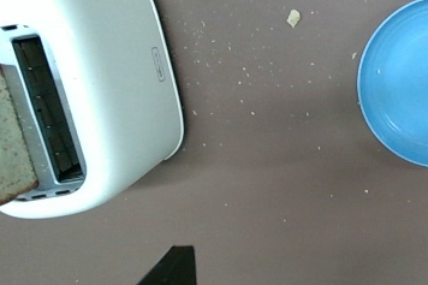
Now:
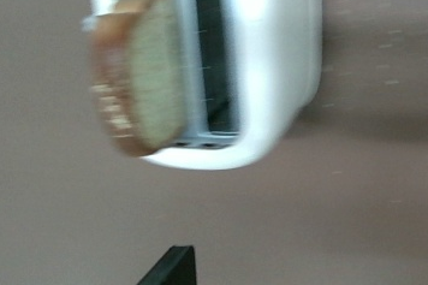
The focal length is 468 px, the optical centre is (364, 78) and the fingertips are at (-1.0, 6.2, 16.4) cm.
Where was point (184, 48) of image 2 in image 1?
[25, 113]
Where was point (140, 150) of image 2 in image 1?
out of view
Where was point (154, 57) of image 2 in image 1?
out of view
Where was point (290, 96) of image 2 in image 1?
[138, 140]
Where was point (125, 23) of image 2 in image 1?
out of view
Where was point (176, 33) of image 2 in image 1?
[12, 101]
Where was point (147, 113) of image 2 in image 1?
out of view
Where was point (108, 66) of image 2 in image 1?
out of view
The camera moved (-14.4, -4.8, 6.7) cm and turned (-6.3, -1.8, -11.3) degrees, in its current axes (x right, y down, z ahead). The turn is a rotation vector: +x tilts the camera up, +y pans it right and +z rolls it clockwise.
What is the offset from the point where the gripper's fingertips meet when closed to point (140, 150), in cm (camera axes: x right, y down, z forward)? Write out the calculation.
Same point in image 1: out of view, so can't triangulate
Depth ≈ 29.9 cm
Right of the camera ≈ -14.5 cm
Down from the camera ≈ 4.7 cm
From the fingertips = (right, down, depth) - fingertips = (-14.5, 4.7, 29.9) - (-1.0, 6.2, 16.4) = (-13.5, -1.5, 13.5) cm
Would closing now pinch that exact spot? no
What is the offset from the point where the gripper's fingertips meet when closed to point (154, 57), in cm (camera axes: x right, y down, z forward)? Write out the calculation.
Same point in image 1: out of view, so can't triangulate
Depth ≈ 30.4 cm
Right of the camera ≈ -13.8 cm
Down from the camera ≈ -1.4 cm
From the fingertips = (right, down, depth) - fingertips = (-13.8, -1.4, 30.4) - (-1.0, 6.2, 16.4) = (-12.8, -7.6, 14.0) cm
Would closing now pinch that exact spot? no
